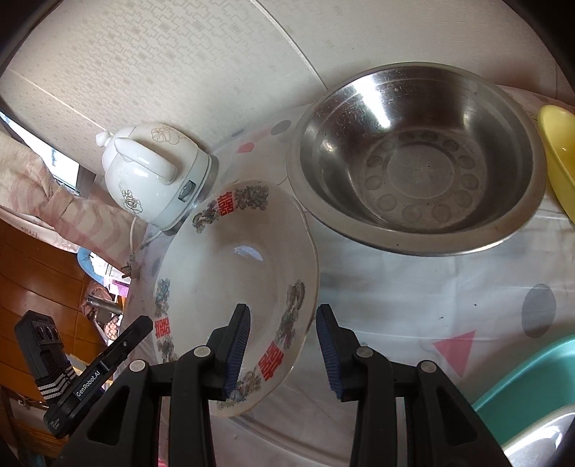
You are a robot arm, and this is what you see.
Q1. I need to know: is the spot at pixel (329, 341) over 3.7 cm from the camera? Reply YES or NO.
A1. YES

Q2. Depth estimate for the spot at pixel (319, 368), please. [centimeters] Leave out the unit.
A2. 13.0

Q3. closer to camera: the spot at pixel (177, 154) or the spot at pixel (314, 281)?
A3. spot at pixel (314, 281)

